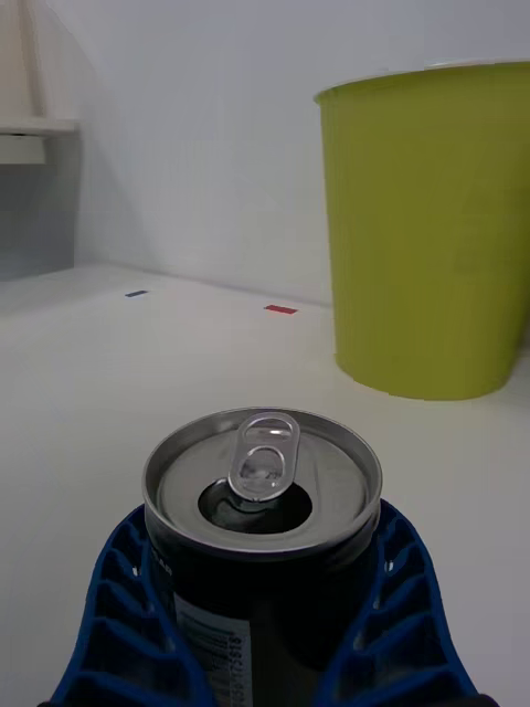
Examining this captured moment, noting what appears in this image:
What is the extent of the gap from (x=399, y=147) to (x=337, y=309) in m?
0.146

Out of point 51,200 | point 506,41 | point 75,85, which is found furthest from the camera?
point 51,200

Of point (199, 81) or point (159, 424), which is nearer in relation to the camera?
point (159, 424)

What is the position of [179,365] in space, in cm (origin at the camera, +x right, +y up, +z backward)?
(-8.0, -0.8, -43.2)

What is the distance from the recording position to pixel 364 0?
0.426 m

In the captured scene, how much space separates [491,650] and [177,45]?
2.333 feet

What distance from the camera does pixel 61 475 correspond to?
27.9 centimetres

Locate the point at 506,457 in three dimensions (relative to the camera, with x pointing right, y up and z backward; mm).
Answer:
(159, -66, -279)

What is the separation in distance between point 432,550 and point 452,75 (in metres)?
0.258

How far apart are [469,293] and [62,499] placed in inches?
11.85

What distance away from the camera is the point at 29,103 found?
0.834 metres

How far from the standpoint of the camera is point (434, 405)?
0.343 meters

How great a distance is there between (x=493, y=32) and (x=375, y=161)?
8.42 inches

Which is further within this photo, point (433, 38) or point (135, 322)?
point (135, 322)

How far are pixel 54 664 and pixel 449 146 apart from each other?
0.330m

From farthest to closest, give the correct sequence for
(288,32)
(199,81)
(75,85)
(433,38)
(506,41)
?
(75,85)
(199,81)
(288,32)
(433,38)
(506,41)

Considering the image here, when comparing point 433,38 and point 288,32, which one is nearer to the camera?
point 433,38

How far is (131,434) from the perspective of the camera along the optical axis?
1.050ft

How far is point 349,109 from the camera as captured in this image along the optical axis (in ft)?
0.940

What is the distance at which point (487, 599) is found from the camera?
0.619ft

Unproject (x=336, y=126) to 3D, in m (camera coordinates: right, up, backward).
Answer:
(0.054, 0.163, -0.305)

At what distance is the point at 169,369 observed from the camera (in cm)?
42.5

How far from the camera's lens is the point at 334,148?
31.6 centimetres
